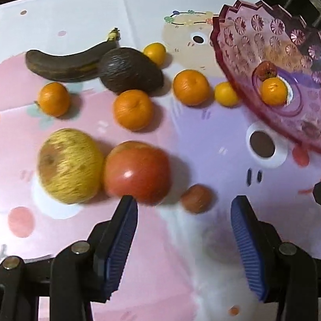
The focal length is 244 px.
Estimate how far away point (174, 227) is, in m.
0.250
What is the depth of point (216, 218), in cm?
26.3
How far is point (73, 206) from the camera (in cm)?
23.3
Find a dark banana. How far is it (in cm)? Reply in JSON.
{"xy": [68, 65], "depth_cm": 26.9}
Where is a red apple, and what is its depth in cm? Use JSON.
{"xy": [137, 176], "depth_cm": 20.0}
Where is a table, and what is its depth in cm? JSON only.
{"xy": [143, 4], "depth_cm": 38.2}
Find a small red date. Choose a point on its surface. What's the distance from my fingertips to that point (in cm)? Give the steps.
Where the fingertips would meet: at (180, 205), depth ≈ 13.1 cm
Small red date: at (196, 198), depth ≈ 24.1 cm
Ahead = object depth - fingertip depth = 24.1 - 13.1 = 11.0 cm
Right of the fingertips ≈ 1.6 cm
Down from the fingertips ≈ 2.3 cm
Total distance = sqrt(ahead^2 + right^2 + down^2) = sqrt(11.0^2 + 1.6^2 + 2.3^2) = 11.4 cm
